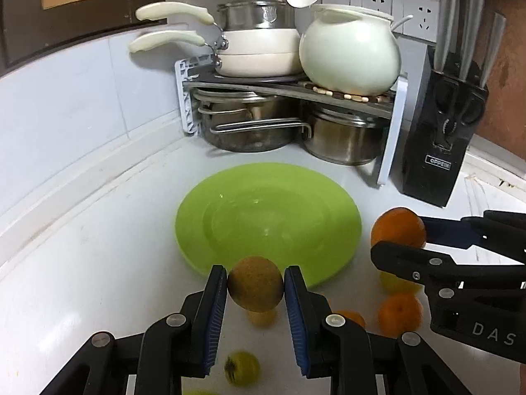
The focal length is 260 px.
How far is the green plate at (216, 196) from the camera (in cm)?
30.9
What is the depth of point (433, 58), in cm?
23.0
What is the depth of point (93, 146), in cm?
36.5
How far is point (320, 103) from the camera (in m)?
0.386
